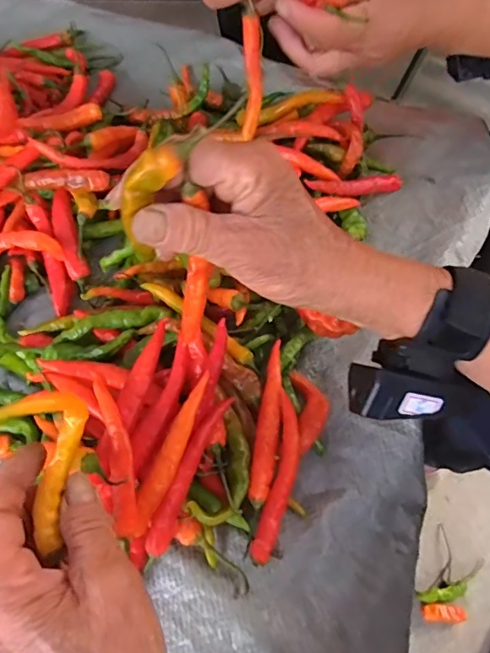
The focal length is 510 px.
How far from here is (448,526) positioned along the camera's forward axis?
28.77 inches

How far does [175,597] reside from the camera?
0.33 metres

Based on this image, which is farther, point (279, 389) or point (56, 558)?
point (279, 389)

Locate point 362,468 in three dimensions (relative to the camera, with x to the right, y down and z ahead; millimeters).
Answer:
(79, 96, 350)

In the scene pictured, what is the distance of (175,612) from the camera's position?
1.063ft

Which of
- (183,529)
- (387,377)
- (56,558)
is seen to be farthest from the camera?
(183,529)

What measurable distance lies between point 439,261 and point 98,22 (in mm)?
525

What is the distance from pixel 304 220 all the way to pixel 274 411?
148 millimetres

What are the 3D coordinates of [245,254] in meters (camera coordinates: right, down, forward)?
(0.000, -0.034, 0.240)

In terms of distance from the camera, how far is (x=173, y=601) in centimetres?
32.7

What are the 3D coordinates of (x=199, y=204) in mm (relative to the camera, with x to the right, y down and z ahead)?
(-22, -59, 246)

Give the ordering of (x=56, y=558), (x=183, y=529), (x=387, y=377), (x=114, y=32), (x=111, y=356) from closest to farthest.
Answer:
(x=56, y=558) < (x=387, y=377) < (x=183, y=529) < (x=111, y=356) < (x=114, y=32)

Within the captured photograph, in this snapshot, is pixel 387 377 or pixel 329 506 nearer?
pixel 387 377

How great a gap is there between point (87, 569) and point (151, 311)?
200 millimetres

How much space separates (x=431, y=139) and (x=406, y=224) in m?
0.12

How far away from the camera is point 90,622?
0.21m

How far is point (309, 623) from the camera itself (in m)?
0.31

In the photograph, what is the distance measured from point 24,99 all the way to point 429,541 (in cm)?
74.3

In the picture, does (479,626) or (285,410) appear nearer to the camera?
(285,410)

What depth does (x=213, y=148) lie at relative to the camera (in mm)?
232

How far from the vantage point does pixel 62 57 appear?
0.60 m

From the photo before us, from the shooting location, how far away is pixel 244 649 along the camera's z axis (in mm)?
311

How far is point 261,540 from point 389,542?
0.09 metres
